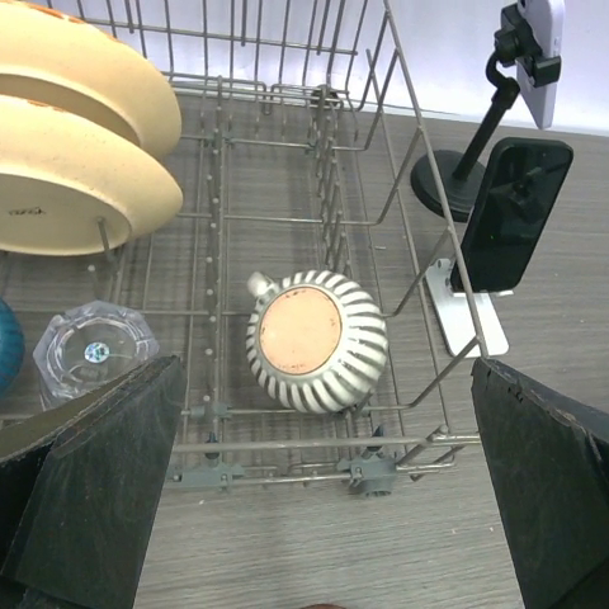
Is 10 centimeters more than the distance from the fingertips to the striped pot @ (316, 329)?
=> no
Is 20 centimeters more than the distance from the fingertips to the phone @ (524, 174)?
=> no
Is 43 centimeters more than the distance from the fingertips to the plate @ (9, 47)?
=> yes
